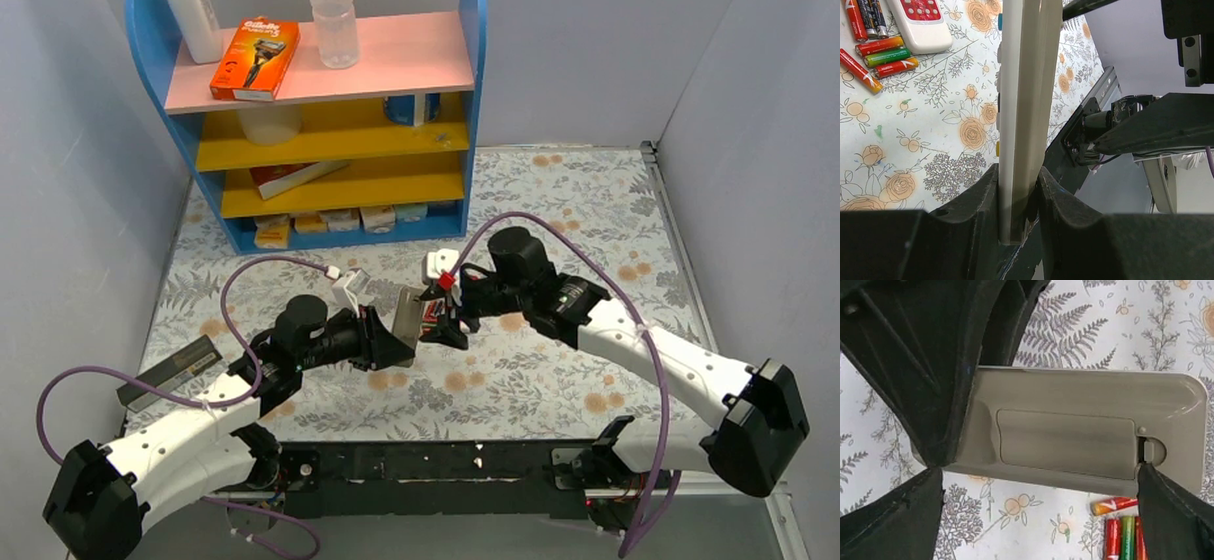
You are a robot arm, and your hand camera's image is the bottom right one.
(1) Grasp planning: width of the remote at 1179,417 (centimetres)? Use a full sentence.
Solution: For the remote at 1179,417, the width is 4.7 centimetres.
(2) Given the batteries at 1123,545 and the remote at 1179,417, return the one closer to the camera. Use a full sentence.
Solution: Between the batteries at 1123,545 and the remote at 1179,417, the lens is nearest to the remote.
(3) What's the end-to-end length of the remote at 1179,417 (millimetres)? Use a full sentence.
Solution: Tip to tip, the remote at 1179,417 measures about 93 millimetres.
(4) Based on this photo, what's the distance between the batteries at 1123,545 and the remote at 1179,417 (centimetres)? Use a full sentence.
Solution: Between the batteries at 1123,545 and the remote at 1179,417, the distance is 20.2 centimetres.
